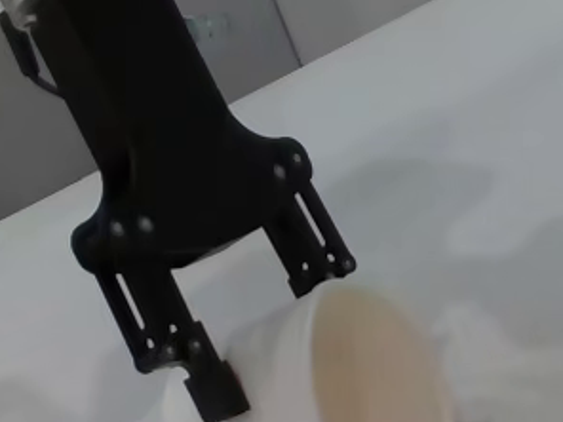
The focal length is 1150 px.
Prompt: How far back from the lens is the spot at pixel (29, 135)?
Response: around 190.8 centimeters

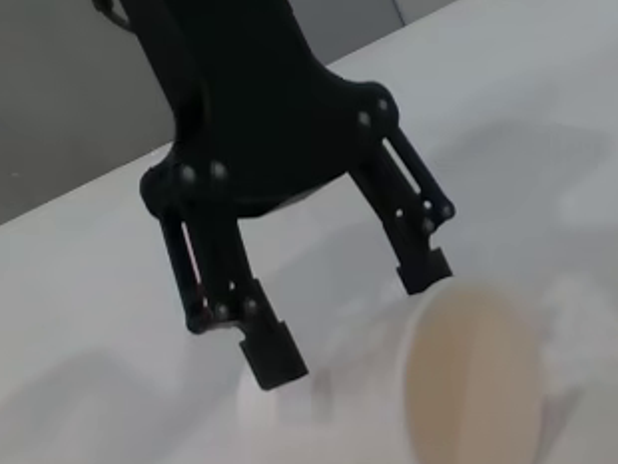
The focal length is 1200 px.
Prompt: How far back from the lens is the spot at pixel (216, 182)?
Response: around 34.6 centimeters

